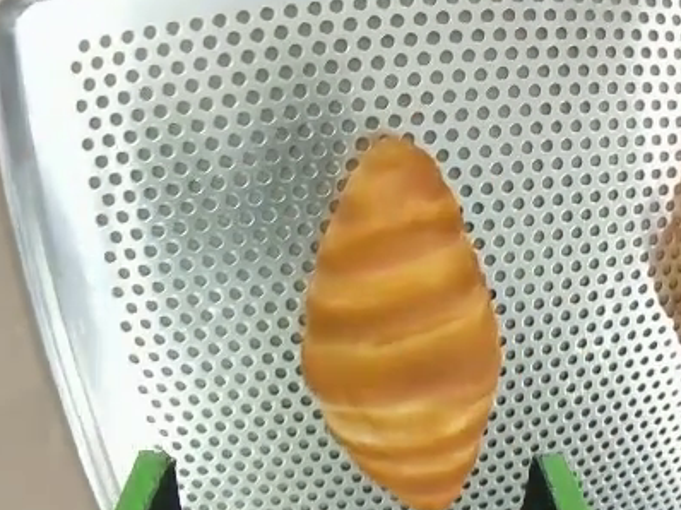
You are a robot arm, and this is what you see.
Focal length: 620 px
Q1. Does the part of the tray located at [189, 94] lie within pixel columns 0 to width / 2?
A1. Yes.

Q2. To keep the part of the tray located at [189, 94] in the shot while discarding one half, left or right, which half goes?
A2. Right.

